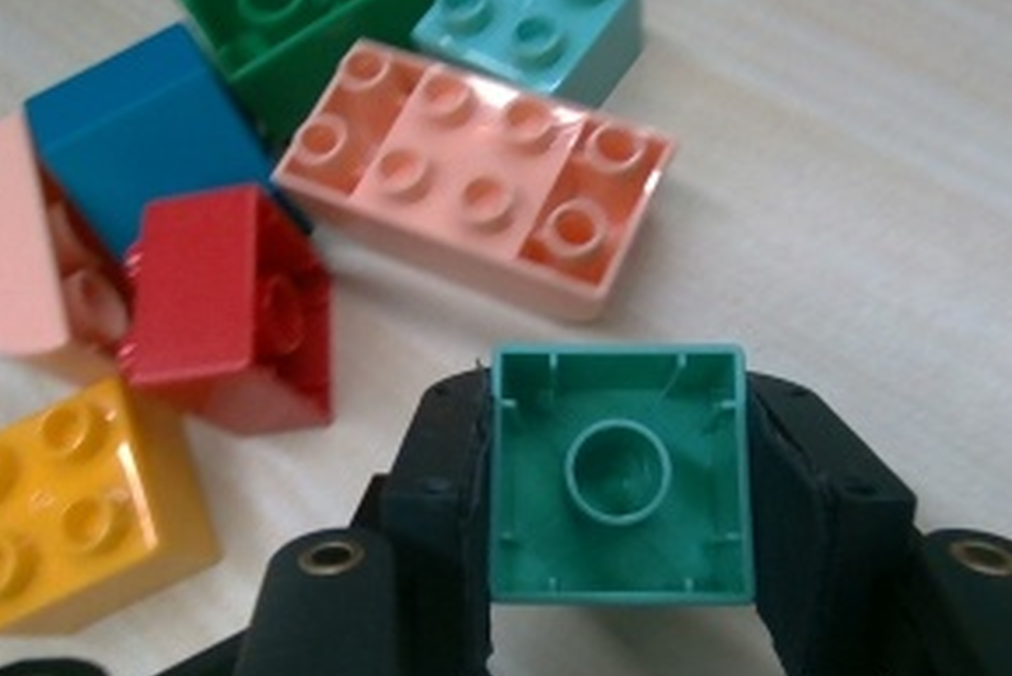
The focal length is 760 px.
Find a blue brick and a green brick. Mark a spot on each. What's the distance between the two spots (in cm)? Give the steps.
Blue brick: at (530, 22), depth ≈ 13.6 cm
Green brick: at (618, 530), depth ≈ 9.3 cm
Offset across the image ≈ 8.3 cm
Depth offset = 13.6 - 9.3 = 4.3 cm
Total distance = sqrt(offset across the image^2 + depth offset^2) = sqrt(8.3^2 + 4.3^2) = 9.3 cm
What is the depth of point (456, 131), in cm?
13.2
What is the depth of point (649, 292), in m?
0.140
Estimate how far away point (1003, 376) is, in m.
0.127
